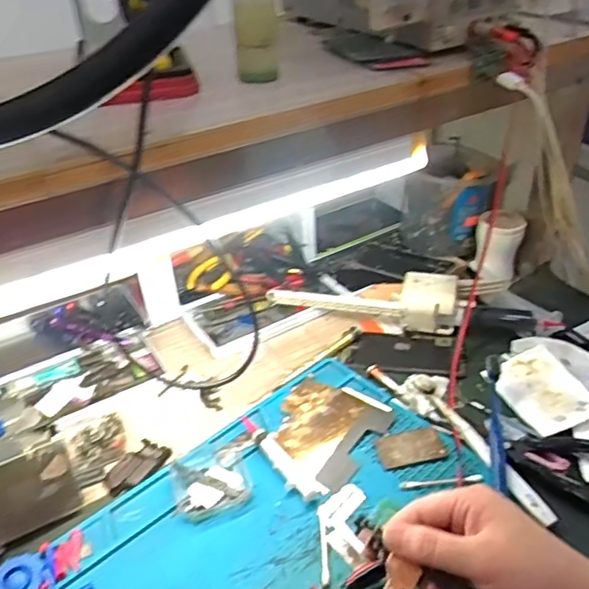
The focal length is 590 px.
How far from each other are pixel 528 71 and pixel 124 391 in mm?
504

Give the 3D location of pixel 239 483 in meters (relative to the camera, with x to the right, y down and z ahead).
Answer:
(-0.048, 0.166, 0.519)

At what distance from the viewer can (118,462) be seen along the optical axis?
556 mm

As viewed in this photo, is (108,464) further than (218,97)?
Yes

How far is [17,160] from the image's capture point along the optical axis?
1.212 ft

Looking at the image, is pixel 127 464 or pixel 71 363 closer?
pixel 127 464

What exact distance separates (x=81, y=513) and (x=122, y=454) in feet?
0.23

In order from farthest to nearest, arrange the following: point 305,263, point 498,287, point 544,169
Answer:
point 305,263, point 498,287, point 544,169

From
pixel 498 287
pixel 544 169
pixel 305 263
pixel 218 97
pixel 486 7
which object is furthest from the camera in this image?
pixel 305 263

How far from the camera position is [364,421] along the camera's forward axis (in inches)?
22.49

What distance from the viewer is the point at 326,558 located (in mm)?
458

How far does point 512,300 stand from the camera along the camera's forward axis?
71.0 cm

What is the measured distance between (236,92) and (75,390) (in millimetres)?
357

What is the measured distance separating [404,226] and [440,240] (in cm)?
5.6

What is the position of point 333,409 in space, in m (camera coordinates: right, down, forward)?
(0.039, 0.114, 0.587)

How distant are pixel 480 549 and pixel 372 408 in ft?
0.78

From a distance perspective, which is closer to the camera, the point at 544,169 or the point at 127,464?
the point at 127,464

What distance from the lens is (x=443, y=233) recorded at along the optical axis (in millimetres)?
788

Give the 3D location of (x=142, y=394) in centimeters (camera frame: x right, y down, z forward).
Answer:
(-15.9, 10.5, 62.3)

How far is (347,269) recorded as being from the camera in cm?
80.1

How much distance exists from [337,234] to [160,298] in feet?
1.22

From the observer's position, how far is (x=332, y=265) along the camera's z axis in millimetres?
811

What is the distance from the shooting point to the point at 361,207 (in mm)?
987
